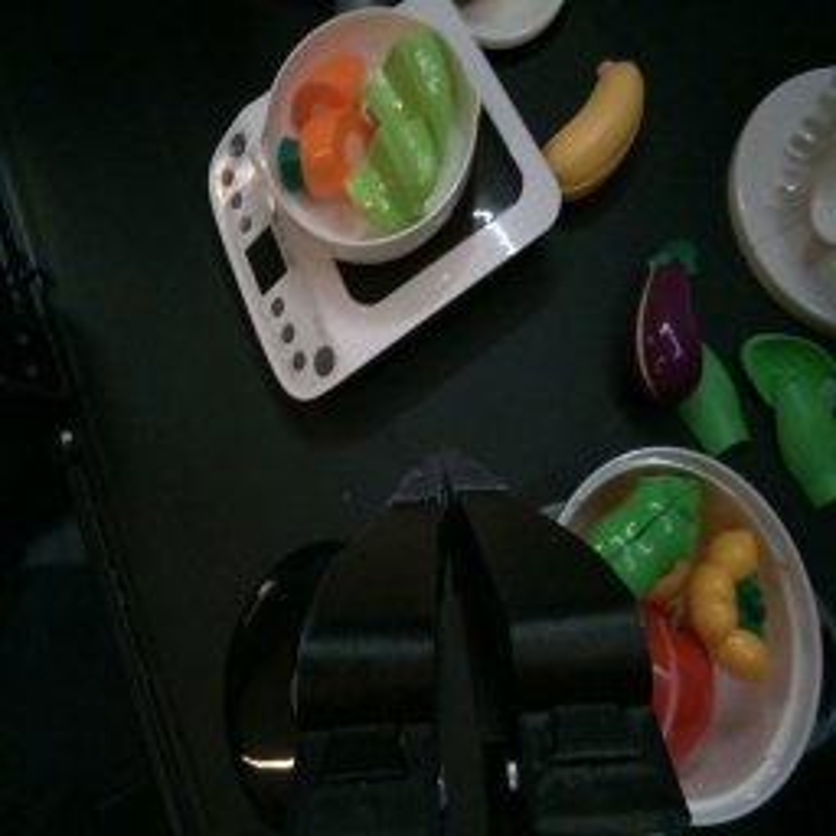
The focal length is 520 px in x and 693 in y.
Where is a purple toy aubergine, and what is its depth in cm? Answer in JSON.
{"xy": [664, 328], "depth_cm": 28.5}
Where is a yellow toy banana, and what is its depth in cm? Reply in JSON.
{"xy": [595, 122], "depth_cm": 32.8}
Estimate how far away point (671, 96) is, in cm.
36.1
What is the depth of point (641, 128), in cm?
35.5
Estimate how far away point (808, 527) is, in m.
0.28
